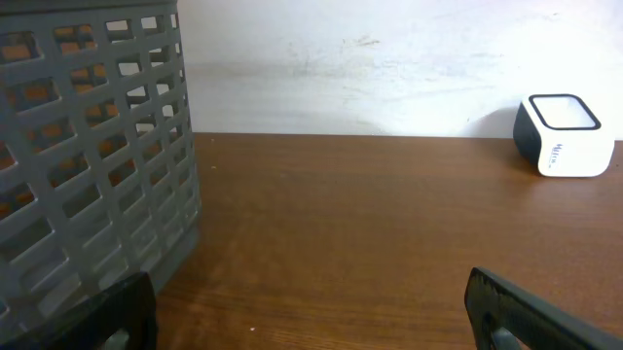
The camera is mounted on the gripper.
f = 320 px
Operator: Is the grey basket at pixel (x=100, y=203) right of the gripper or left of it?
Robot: The lateral correction needed for the grey basket is to the left.
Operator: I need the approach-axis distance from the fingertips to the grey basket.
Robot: Looking down the gripper's axis, the fingertips are behind the grey basket by 11.6 cm.
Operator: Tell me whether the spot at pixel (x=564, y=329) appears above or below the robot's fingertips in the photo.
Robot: In the photo, the spot at pixel (x=564, y=329) is below the robot's fingertips.
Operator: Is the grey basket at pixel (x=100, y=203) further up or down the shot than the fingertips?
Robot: In the shot, the grey basket at pixel (x=100, y=203) appears further up.
